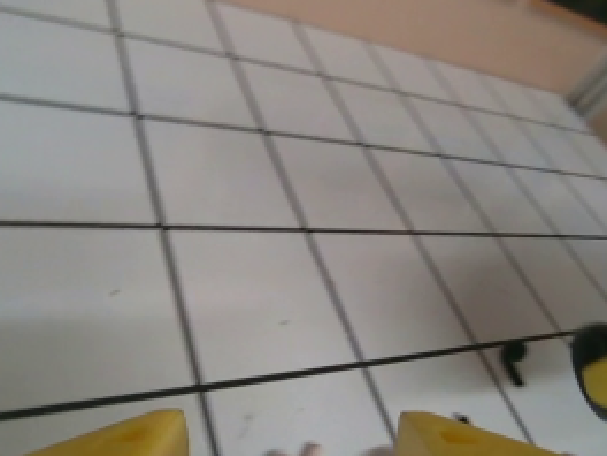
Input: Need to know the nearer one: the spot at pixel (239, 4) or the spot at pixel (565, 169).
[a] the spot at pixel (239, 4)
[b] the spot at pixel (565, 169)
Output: a
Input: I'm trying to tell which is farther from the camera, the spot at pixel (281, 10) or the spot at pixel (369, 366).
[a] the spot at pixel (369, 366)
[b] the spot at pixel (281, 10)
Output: b
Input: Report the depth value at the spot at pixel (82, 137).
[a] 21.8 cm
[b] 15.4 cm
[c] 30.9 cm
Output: c
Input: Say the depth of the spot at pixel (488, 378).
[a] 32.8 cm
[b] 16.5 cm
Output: a
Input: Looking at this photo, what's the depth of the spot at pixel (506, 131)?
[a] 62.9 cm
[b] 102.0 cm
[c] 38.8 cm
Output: a
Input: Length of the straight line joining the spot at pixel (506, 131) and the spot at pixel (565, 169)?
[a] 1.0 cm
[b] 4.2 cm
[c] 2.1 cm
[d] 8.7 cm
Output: d
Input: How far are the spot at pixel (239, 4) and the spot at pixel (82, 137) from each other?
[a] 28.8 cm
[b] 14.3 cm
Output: a
